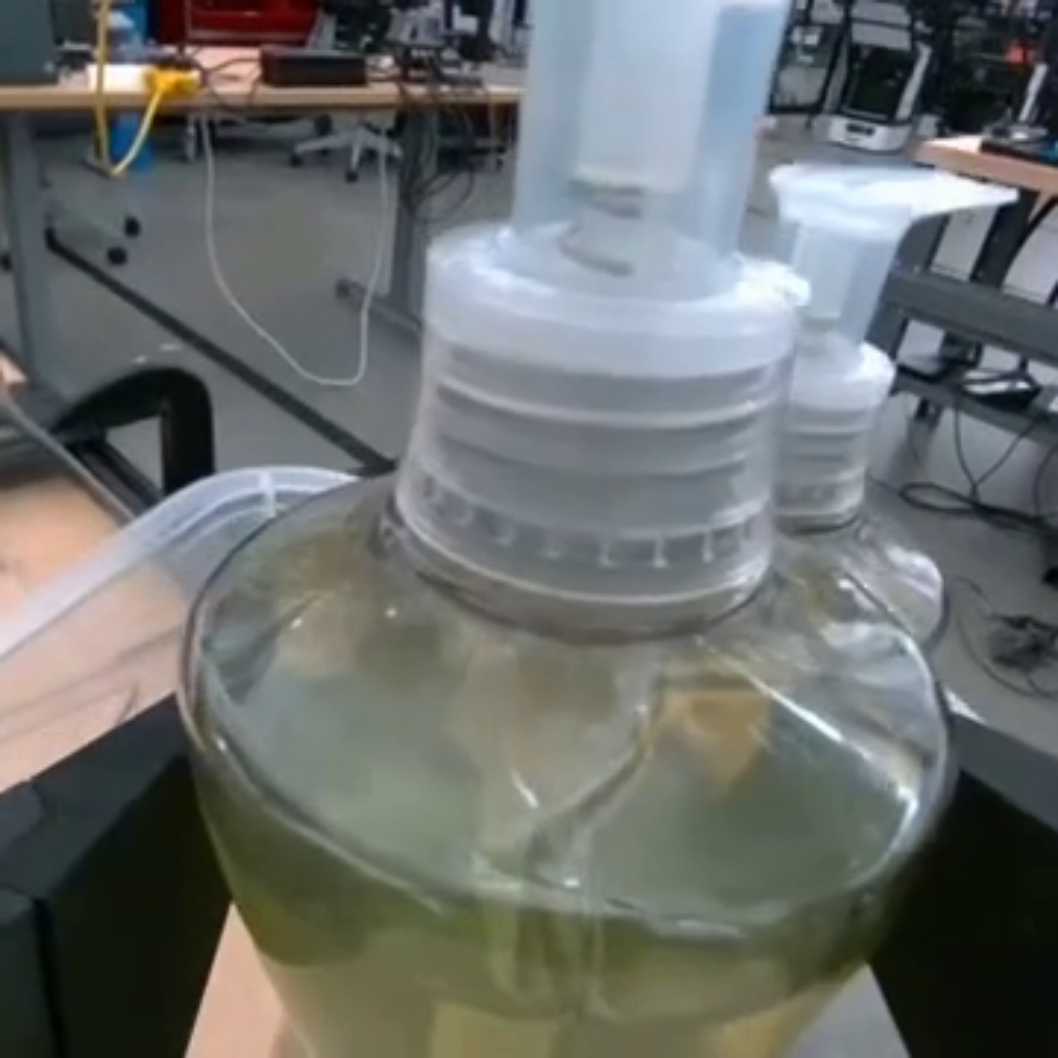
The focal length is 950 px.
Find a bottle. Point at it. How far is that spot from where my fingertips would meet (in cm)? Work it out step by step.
Where the fingertips would meet: at (515, 697), depth ≈ 10.9 cm
Bottle: at (571, 733), depth ≈ 7.2 cm
Ahead = object depth − fingertip depth = 7.2 − 10.9 = -3.7 cm
Right of the fingertips ≈ 0.1 cm
Down from the fingertips ≈ -0.4 cm
Straight-line distance = √(ahead² + right² + down²) = √((-3.7)² + 0.1² + (-0.4)²) = 3.7 cm
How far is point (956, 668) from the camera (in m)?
1.868
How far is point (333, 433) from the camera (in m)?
2.471
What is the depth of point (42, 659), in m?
0.191
